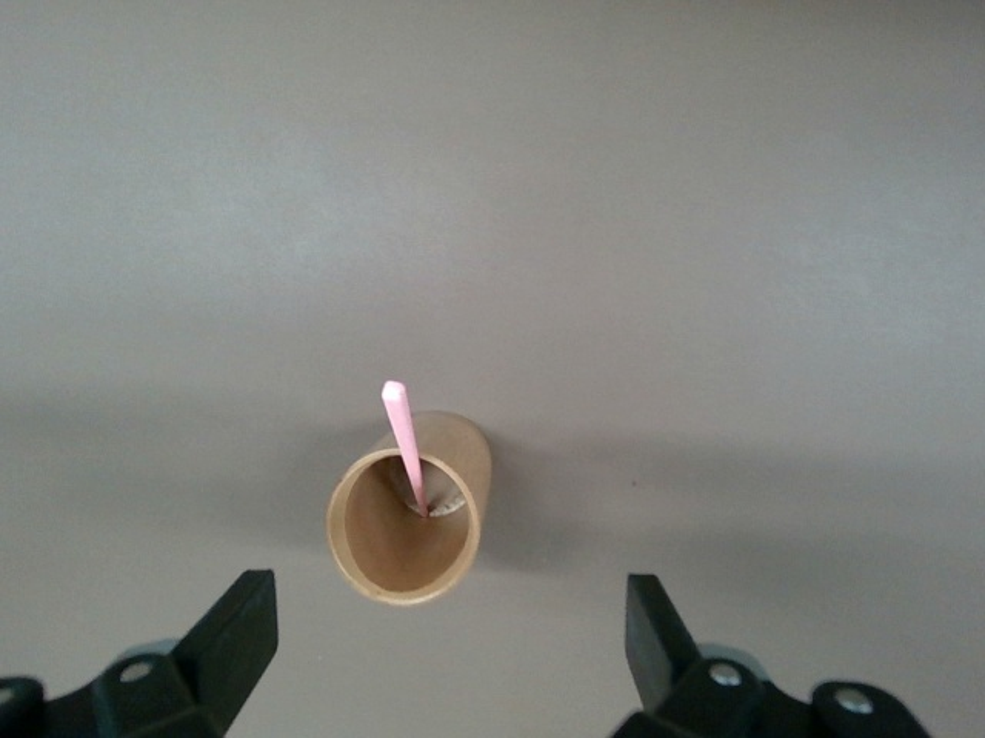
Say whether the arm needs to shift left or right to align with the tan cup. left
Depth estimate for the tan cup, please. about 35 centimetres
